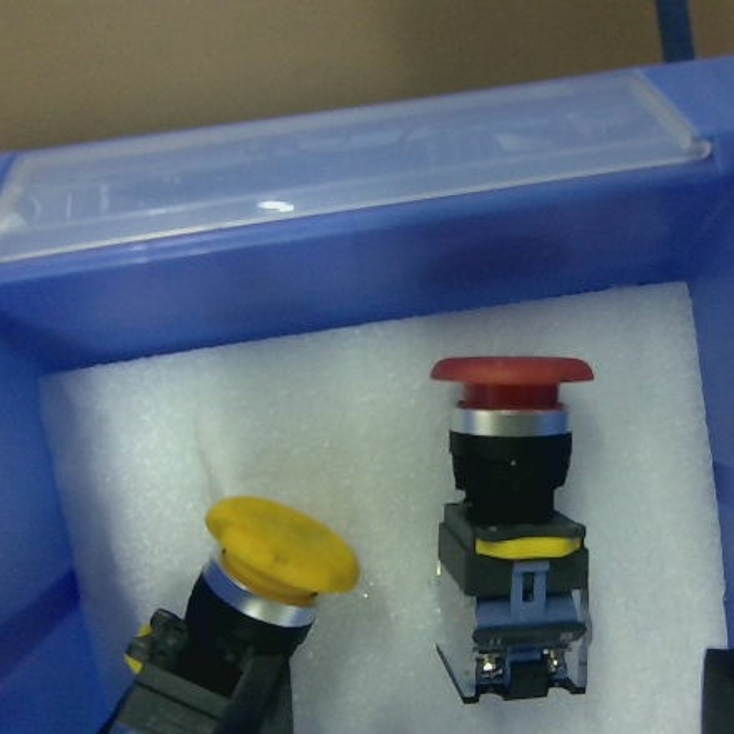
To list the red-capped button @ 499,382 ahead of the yellow-capped button @ 281,551 when naming things across the image from one edge to the other, which edge, right or left, do you begin at? Right.
Would the NumPy slice img[:, :img.shape[1] // 2] include the part of the blue bin @ 658,174? No.
Making a two-panel strip of the red-capped button @ 499,382 and the yellow-capped button @ 281,551 arranged as they are in the photo, which panel goes on the right, the red-capped button @ 499,382 or the yellow-capped button @ 281,551? The red-capped button.
Tearing strips off a print of this image starting at its bottom, which of the red-capped button @ 499,382 or the yellow-capped button @ 281,551 is torn away first? The yellow-capped button.
